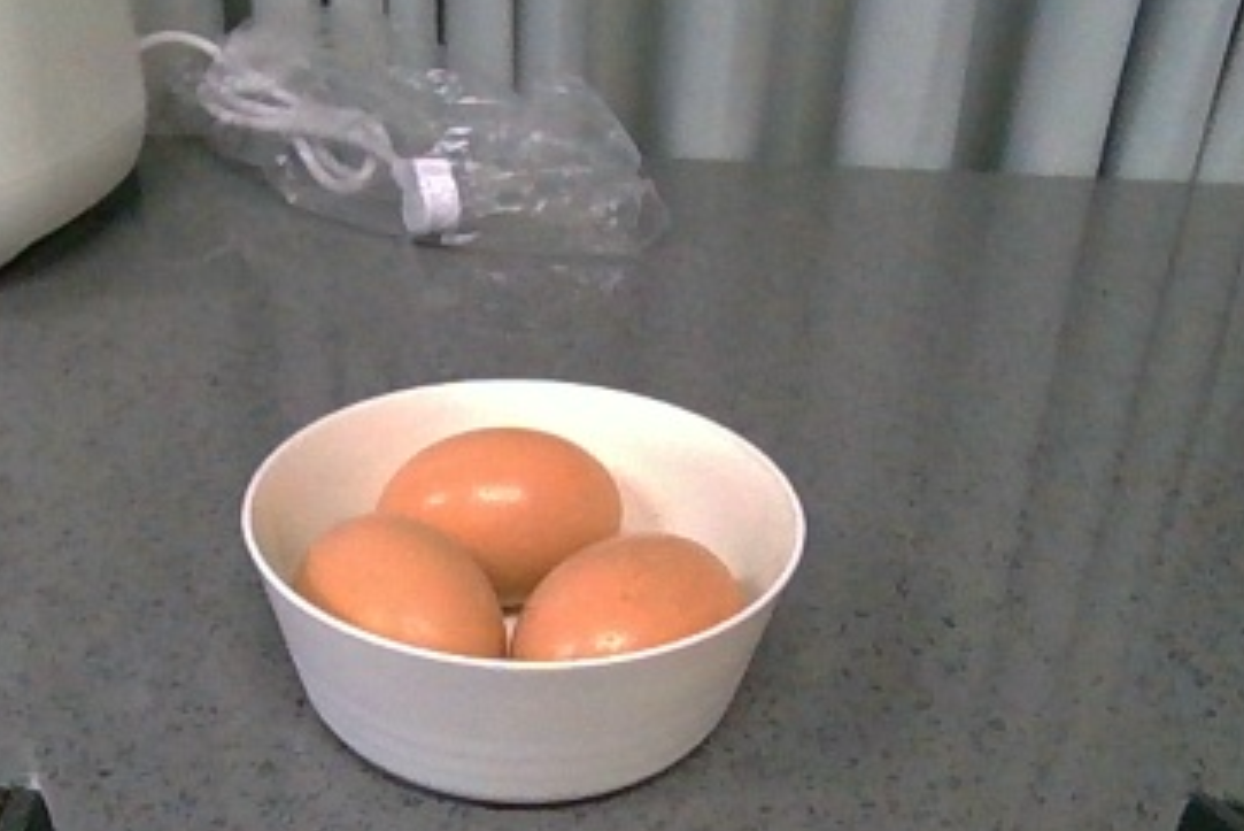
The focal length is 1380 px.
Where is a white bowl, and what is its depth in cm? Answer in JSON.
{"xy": [497, 732], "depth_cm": 25.5}
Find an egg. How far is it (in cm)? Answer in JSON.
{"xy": [628, 594], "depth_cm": 26.5}
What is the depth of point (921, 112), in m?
0.67
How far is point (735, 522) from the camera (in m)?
0.31
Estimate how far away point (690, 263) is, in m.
0.56
